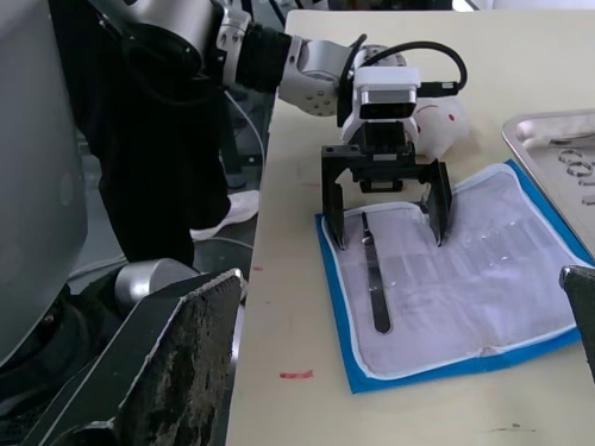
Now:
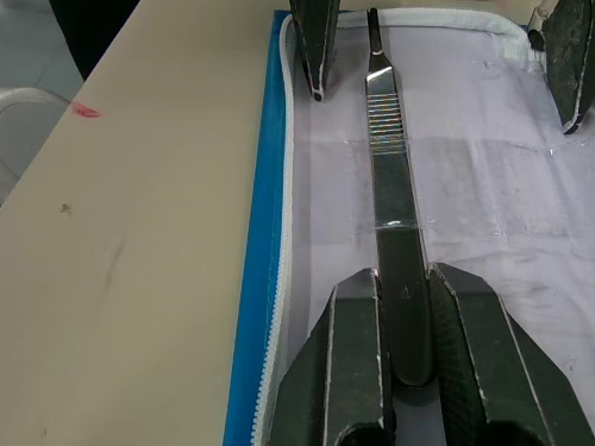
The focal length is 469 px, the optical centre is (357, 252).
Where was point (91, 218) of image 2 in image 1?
[274, 304]
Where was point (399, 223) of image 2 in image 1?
[381, 288]
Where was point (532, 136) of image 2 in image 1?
[425, 250]
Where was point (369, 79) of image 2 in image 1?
[360, 238]
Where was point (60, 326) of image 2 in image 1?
[278, 338]
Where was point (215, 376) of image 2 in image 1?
[333, 343]
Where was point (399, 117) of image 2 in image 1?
[374, 251]
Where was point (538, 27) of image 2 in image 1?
[424, 203]
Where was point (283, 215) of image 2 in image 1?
[342, 292]
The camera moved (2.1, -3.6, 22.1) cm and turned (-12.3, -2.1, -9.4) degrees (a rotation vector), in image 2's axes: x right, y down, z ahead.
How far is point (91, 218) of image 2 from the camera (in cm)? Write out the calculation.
In image 1: (274, 304)
Lens distortion: small
With the camera's turn undone = (274, 304) rotated by (12.3, 2.1, 9.4) degrees = (292, 191)
Parallax in x = 292 − 91 = 201 px
Pixels from centre = 292 − 357 = -65 px
Depth = (focal length × move right − pixels from centre × move ahead) ÷ parallax = (469 × 2.1 − (-65) × 22.1) ÷ 201 = (984.9 − (-1436.5)) ÷ 201 = 2421.4 ÷ 201 = 12.0 cm
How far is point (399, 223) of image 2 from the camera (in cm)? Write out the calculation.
In image 1: (381, 288)
Lens distortion: small
With the camera's turn undone = (381, 288) rotated by (12.3, 2.1, 9.4) degrees = (401, 192)
Parallax in y = 192 − 223 = -31 px
Pixels from centre = 192 − 252 = -60 px
Depth = (focal length × move down − pixels from centre × move ahead) ÷ parallax = (469 × (-3.6) − (-60) × 22.1) ÷ (-31) = (-1688.4 − (-1326)) ÷ (-31) = -362.4 ÷ (-31) = 11.7 cm
